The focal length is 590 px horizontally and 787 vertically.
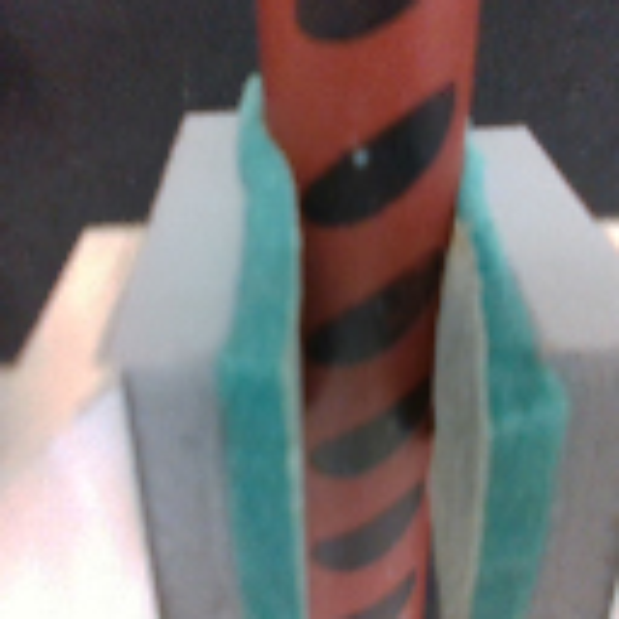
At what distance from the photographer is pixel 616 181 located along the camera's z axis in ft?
0.458
